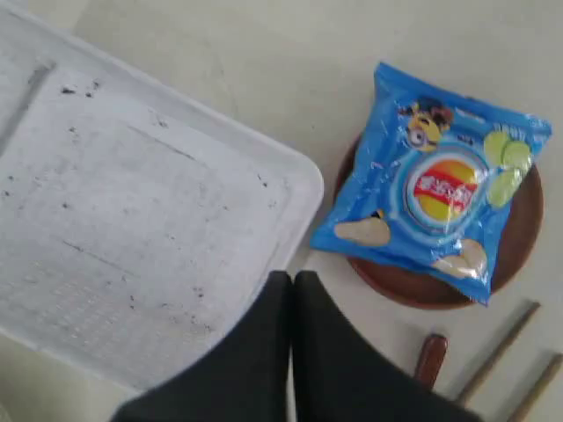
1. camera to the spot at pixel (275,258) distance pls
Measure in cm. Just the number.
31.0
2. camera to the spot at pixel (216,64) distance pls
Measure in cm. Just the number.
31.3
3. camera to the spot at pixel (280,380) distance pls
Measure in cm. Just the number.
6.7
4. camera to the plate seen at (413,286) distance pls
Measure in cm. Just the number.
30.5
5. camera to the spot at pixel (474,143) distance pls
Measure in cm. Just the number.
27.6
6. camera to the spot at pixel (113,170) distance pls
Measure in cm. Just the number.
30.8
